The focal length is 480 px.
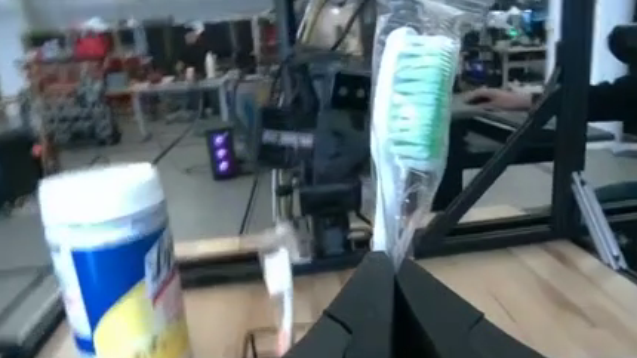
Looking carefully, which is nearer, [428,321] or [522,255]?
[428,321]

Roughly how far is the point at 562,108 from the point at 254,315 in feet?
1.748

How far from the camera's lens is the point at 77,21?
4.767 m

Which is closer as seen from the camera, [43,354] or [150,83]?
[43,354]

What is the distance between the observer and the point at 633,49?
2.780ft

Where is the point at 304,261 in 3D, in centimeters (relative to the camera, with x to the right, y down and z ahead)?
(-1.9, 11.8, 68.5)

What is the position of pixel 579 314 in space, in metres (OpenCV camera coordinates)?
(0.329, 0.171, 0.580)

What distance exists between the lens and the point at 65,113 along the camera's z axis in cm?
483.9

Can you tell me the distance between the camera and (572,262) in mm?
708

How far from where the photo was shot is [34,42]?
4.735 meters

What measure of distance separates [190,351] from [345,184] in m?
0.248

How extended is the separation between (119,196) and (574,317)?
539mm

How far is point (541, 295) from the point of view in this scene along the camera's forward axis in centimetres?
63.4

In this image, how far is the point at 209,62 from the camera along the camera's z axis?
195.91 inches

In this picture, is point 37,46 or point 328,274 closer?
point 328,274

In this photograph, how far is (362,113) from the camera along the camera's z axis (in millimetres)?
546

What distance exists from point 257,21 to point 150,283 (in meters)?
4.814
